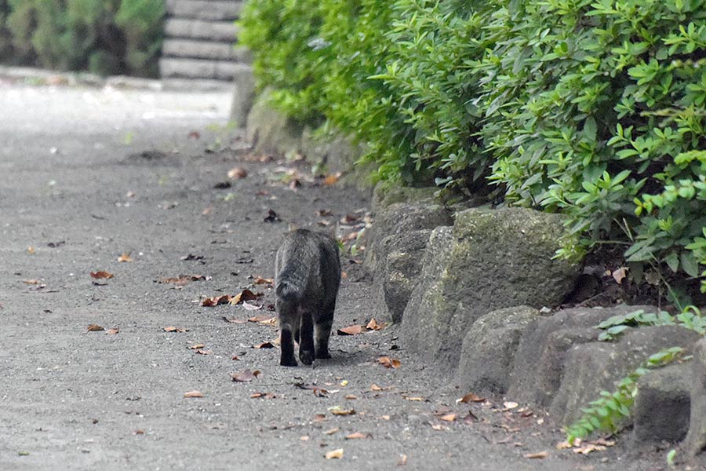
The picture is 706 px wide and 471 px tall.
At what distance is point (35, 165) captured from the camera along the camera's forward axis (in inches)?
1034

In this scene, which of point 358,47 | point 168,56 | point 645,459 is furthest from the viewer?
point 168,56

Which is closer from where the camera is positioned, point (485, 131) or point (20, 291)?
point (485, 131)

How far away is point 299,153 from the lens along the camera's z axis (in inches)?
1042

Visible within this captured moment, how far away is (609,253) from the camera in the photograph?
35.7 feet

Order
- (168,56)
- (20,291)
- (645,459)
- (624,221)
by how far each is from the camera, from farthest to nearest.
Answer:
(168,56)
(20,291)
(624,221)
(645,459)

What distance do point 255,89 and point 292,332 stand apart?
18.9 metres

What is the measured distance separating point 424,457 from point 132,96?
33.3 m

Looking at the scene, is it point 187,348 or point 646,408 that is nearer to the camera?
point 646,408

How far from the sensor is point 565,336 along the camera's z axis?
9.47 metres

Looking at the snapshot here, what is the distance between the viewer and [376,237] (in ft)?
50.6

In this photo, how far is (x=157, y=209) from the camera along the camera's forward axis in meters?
21.3

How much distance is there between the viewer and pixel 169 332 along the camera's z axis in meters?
13.0

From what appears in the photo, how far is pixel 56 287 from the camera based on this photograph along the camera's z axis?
1544cm

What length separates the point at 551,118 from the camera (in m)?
10.8

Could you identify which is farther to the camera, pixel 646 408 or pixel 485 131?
pixel 485 131

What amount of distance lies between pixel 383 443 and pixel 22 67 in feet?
130

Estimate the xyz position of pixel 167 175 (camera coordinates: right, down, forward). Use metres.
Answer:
(-2.02, -0.65, 24.77)

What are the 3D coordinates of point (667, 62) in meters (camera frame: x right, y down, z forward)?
(1.38, -0.76, 9.96)

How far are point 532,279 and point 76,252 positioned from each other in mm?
7529

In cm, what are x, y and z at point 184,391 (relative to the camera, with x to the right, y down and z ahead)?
(-79, 73, 1066)

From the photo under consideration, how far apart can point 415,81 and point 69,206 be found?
27.7 ft

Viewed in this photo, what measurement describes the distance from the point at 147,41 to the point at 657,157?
3490 cm
